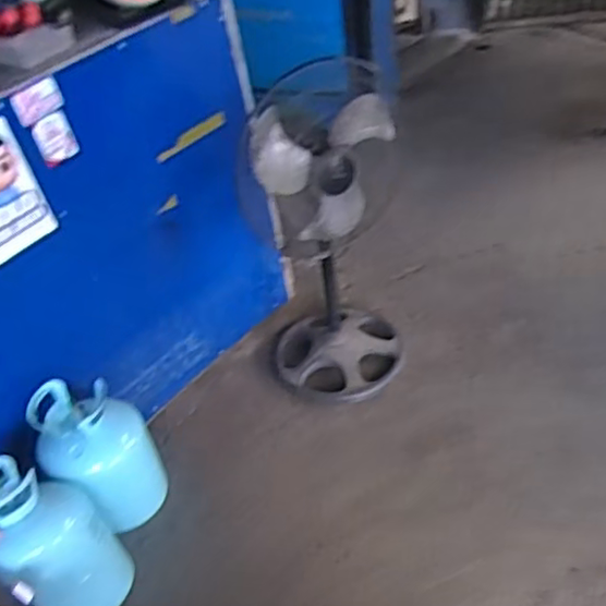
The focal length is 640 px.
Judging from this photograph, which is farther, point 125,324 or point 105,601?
point 125,324

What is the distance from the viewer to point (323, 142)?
151.8cm

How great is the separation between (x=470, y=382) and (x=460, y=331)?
0.219 metres

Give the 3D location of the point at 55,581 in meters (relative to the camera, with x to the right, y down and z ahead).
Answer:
(-0.504, 0.565, 1.263)

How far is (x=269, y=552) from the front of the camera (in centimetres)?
151.3

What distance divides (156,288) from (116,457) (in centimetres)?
46.4

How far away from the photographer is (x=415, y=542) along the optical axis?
4.856 ft

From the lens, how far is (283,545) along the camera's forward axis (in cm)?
152.3

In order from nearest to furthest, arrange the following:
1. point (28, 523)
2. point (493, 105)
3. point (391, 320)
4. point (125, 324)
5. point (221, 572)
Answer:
point (28, 523) → point (221, 572) → point (125, 324) → point (391, 320) → point (493, 105)

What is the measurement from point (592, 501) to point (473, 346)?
0.639 meters

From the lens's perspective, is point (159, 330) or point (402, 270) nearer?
point (159, 330)

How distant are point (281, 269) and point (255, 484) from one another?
2.451ft

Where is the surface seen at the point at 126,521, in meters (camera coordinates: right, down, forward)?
(-0.416, 0.518, 1.482)

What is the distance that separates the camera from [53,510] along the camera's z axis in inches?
52.20

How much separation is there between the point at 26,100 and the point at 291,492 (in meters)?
1.024

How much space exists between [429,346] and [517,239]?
2.283 feet

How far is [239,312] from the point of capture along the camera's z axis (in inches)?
80.79

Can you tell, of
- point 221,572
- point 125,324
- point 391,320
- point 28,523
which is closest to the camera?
point 28,523

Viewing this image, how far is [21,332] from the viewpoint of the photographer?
1.486 m

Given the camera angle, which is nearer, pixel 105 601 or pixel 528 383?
pixel 105 601

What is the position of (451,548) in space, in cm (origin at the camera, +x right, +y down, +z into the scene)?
(36.3, 59.8, 144.8)

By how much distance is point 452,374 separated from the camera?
1.857m

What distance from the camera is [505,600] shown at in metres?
1.321
